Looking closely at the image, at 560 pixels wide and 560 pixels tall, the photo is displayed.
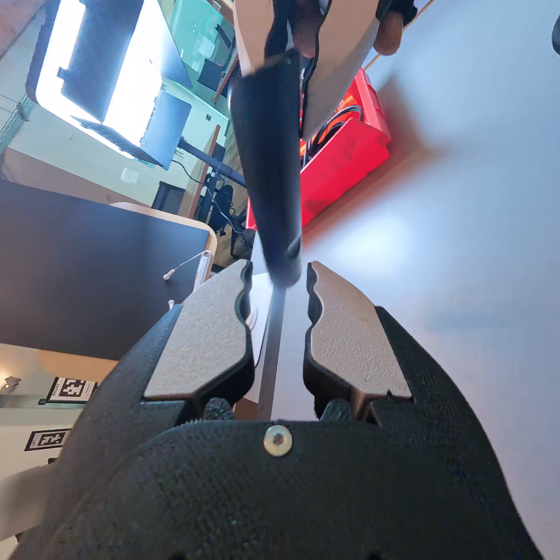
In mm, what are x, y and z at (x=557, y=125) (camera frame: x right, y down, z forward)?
(259, -144, 219)

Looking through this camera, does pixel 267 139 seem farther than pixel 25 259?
No

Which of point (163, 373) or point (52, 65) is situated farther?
point (52, 65)

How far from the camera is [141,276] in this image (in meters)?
0.459

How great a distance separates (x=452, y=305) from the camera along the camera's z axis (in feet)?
0.804

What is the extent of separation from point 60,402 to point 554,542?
113.04 inches

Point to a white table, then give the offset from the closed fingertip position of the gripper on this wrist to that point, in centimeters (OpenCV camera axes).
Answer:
(454, 272), offset (18.8, 0.2, 10.9)

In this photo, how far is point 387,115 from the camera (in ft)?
1.338

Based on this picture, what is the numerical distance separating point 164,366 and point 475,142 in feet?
1.256

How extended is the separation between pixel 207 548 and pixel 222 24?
6.108m

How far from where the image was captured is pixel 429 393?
0.063m

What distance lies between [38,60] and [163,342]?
19.79 inches

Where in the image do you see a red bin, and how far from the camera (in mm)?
(342, 169), 387 mm

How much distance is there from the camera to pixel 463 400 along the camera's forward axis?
0.203ft

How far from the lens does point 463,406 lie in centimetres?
6.0

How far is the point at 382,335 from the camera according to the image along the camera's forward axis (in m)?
0.081

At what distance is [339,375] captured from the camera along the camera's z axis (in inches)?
2.65

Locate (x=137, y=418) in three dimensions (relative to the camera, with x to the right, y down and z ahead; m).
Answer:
(-0.034, 0.033, 0.057)

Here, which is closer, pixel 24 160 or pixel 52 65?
pixel 52 65
